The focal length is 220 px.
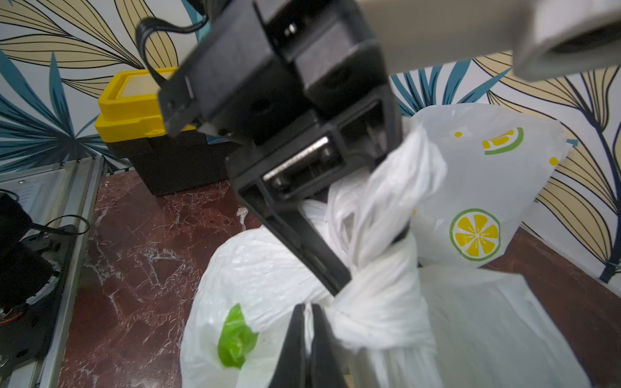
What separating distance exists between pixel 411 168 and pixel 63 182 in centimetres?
66.8

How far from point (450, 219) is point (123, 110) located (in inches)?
19.53

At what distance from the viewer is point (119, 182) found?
465mm

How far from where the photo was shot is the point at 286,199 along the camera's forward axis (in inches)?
3.25

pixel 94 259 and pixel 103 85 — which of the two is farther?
pixel 103 85

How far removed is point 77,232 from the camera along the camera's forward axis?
352 millimetres

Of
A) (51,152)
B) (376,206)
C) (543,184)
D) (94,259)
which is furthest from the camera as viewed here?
(51,152)

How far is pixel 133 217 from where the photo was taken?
0.403 m

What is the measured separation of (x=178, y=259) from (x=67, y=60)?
1.363 ft

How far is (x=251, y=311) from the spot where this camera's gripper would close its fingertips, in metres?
0.043

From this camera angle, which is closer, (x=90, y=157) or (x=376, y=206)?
(x=376, y=206)

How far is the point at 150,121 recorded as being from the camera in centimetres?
34.0

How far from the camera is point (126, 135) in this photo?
1.098ft

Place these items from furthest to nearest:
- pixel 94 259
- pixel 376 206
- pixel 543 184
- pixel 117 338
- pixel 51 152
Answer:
1. pixel 51 152
2. pixel 94 259
3. pixel 543 184
4. pixel 117 338
5. pixel 376 206

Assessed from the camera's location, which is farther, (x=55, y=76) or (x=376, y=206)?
(x=55, y=76)

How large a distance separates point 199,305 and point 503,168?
0.403m

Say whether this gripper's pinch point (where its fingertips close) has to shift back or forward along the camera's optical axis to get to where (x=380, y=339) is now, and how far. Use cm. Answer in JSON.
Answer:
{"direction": "back", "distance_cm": 2.0}

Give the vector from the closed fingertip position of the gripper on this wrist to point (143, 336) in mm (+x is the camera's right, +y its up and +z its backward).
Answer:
(-204, -121, -180)

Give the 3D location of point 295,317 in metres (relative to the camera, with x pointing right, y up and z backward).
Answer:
(-0.004, -0.045, -0.083)

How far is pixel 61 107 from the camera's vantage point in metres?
0.446

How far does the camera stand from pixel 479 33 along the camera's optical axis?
7.2 centimetres

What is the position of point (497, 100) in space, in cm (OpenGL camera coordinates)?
(36.9, 16.2, -41.7)

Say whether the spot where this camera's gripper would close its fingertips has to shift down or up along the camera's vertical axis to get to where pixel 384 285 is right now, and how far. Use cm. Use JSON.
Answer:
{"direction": "up", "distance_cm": 2.1}

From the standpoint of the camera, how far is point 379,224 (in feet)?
0.232

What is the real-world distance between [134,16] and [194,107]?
0.541 m

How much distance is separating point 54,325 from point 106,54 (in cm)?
44.1

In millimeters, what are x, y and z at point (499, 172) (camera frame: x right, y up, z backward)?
(278, 25, -311)
